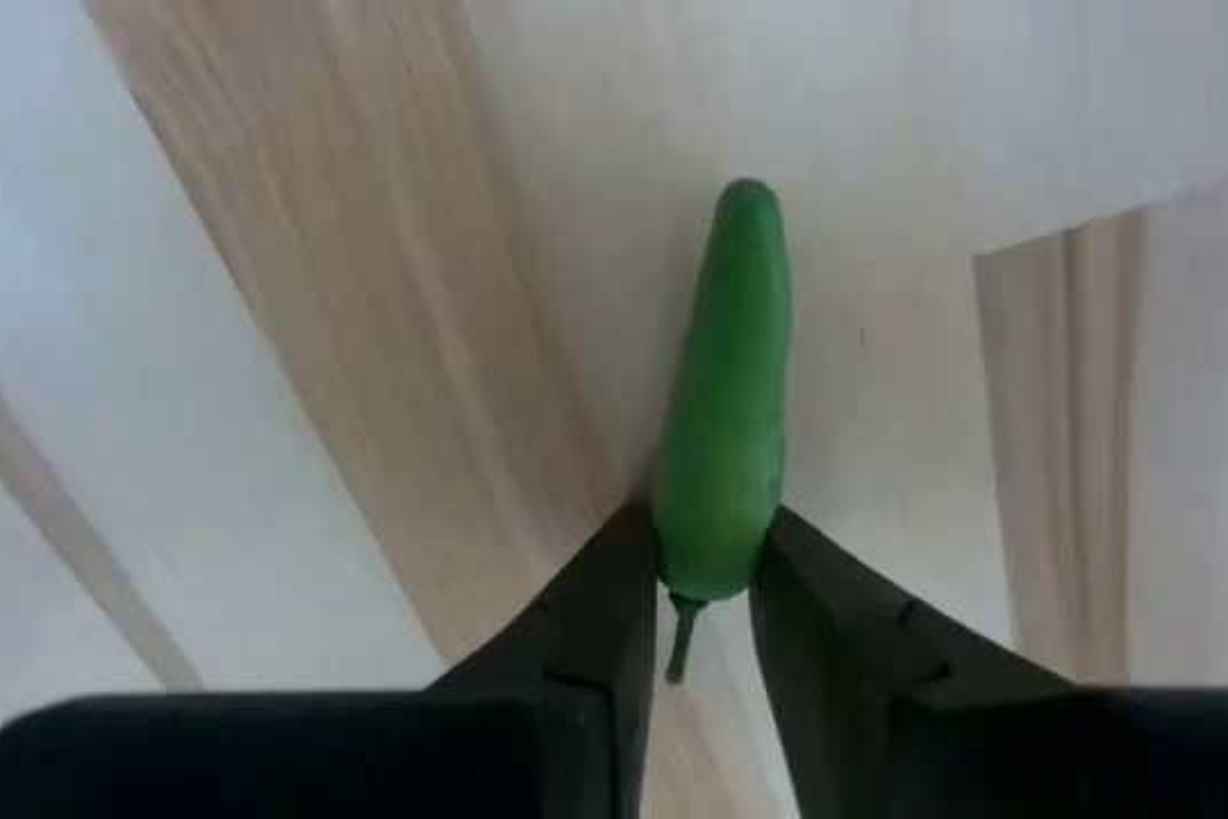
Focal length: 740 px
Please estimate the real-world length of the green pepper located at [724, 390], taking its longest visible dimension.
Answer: 2 inches
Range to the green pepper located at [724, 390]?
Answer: 3 inches
